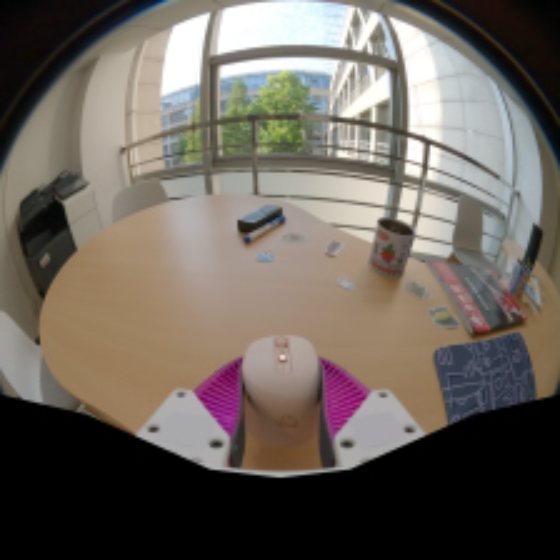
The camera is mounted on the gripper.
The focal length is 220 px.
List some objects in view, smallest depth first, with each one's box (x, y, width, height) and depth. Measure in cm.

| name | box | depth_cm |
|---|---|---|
| small sticker | [428, 308, 32, 20] | 27.5 |
| strawberry mug | [370, 218, 45, 60] | 31.8 |
| small sticker | [405, 280, 25, 20] | 33.1 |
| small sticker | [338, 278, 17, 12] | 34.4 |
| small sticker | [258, 250, 17, 12] | 41.1 |
| small sticker | [325, 240, 20, 18] | 44.4 |
| white chair | [112, 180, 56, 42] | 100.5 |

